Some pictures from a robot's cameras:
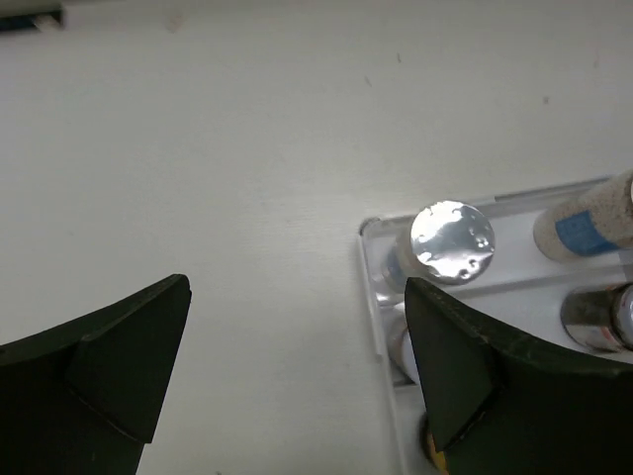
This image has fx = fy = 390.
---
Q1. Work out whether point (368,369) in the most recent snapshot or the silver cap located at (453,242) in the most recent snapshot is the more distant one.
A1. Point (368,369) in the most recent snapshot.

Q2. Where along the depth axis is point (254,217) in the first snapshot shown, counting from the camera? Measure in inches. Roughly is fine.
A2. 17 inches.

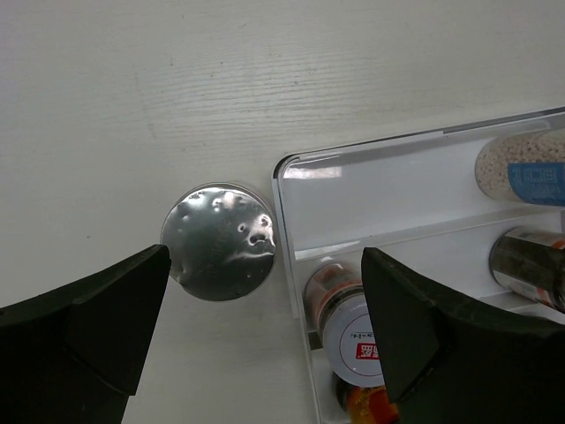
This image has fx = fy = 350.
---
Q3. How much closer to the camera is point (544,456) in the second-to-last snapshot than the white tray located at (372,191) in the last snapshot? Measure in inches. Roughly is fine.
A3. 10 inches.

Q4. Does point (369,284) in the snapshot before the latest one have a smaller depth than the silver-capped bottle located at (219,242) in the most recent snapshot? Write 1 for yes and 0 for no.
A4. 0

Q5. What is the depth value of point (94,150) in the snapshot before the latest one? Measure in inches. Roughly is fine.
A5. 19 inches.

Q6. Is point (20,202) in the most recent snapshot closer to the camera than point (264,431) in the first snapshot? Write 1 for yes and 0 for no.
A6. 1

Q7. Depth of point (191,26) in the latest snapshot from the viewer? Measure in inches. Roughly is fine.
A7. 12 inches.

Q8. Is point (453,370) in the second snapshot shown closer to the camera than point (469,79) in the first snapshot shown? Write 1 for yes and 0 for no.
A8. 1

